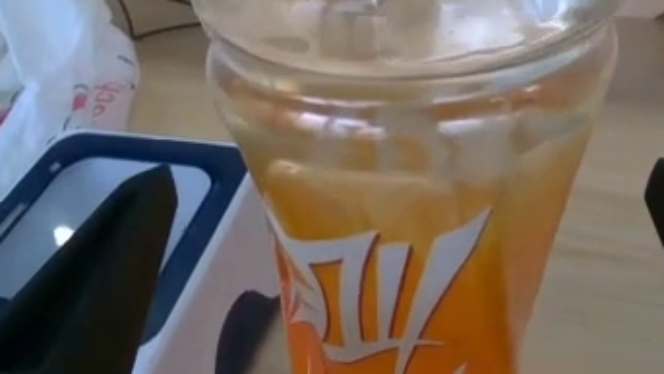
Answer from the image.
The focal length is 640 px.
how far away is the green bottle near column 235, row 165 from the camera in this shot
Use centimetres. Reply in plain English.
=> No green bottle in view, so I can't say.
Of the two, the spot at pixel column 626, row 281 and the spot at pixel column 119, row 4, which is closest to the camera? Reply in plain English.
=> The spot at pixel column 626, row 281 is in front.
